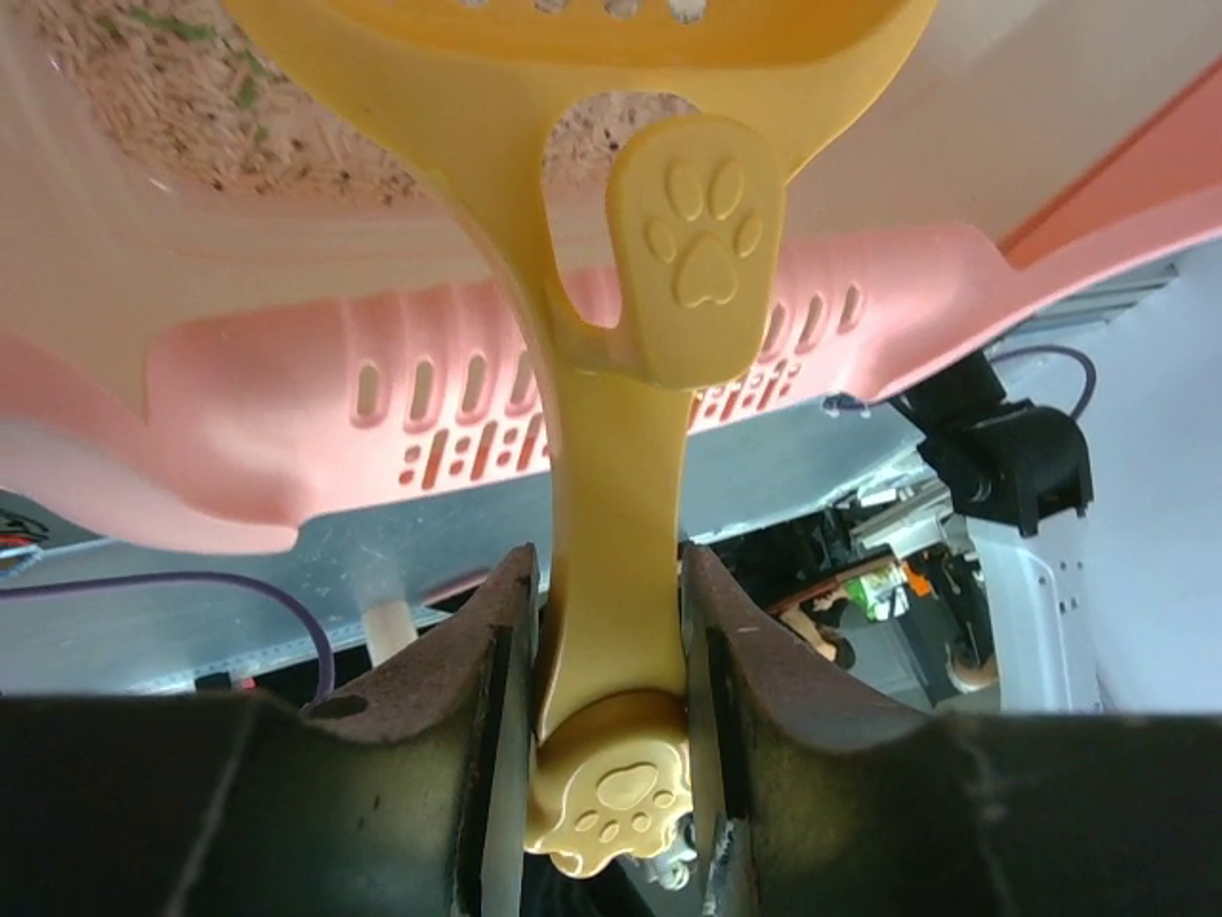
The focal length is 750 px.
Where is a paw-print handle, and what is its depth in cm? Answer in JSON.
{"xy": [697, 182], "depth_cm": 8.2}
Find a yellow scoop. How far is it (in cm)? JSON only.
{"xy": [455, 85], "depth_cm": 8.3}
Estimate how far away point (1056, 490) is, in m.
0.49
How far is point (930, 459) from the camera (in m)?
0.53
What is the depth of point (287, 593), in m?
0.54
